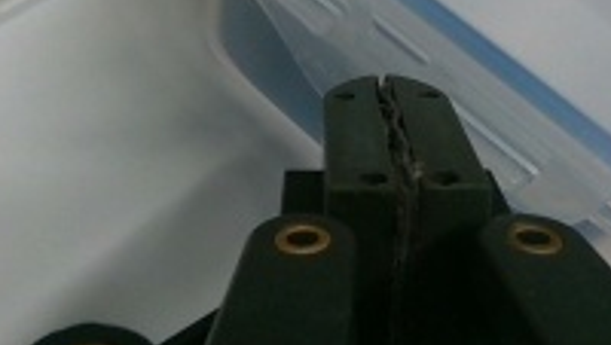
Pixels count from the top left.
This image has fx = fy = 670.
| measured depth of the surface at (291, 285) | 68 millimeters |
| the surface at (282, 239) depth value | 75 millimeters |
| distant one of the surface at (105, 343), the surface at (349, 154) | the surface at (349, 154) |
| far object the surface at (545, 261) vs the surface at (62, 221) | the surface at (62, 221) |
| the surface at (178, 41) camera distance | 184 millimeters |
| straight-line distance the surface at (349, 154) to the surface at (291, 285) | 26 millimeters |
